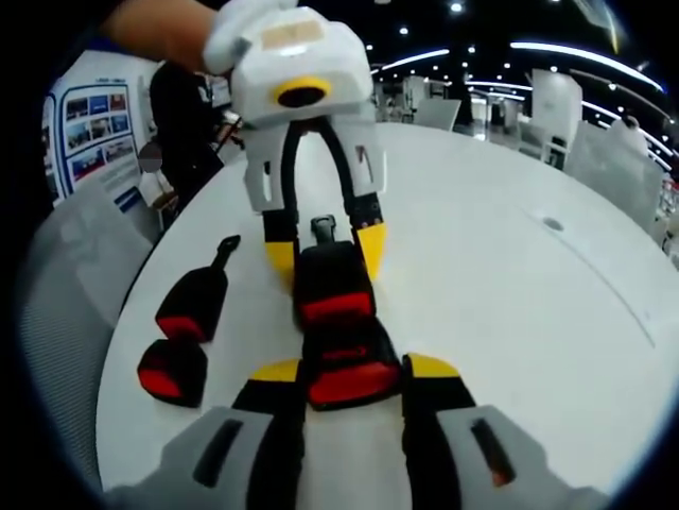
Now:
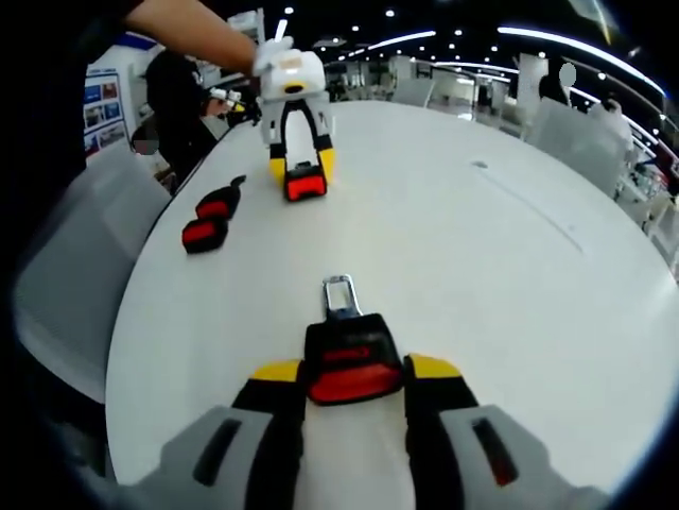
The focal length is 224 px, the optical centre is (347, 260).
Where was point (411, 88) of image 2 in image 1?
[432, 110]
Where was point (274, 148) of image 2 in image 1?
[271, 218]
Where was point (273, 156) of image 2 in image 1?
[270, 236]
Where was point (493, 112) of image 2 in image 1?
[507, 131]
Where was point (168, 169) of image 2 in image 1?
[172, 192]
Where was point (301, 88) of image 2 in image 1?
[321, 95]
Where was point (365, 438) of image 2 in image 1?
moved
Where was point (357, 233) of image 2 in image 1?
hidden
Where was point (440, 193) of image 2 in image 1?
[534, 295]
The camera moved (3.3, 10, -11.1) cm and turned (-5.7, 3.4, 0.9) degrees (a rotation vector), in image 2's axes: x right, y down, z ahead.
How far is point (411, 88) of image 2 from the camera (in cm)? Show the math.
Match in image 1: (432, 110)
Lens distortion: too large to triangulate
Depth ≈ 125.3 cm
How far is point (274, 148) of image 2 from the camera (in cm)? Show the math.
Match in image 1: (271, 218)
Lens distortion: too large to triangulate
Depth ≈ 25.1 cm
